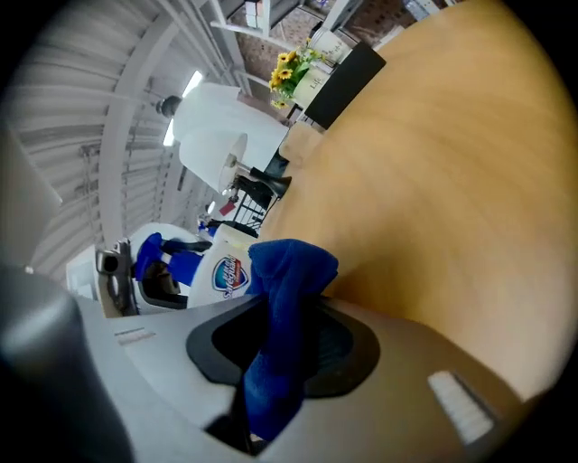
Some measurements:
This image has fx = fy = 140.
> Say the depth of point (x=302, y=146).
35.4 centimetres
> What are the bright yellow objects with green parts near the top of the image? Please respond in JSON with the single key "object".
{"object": "flowers"}
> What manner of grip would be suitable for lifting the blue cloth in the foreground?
A pinch on a fold
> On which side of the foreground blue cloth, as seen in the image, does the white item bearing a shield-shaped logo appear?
The left side
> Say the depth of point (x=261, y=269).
9.7 centimetres
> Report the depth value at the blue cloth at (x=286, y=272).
9.4 centimetres
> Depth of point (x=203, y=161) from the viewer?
32.8 centimetres
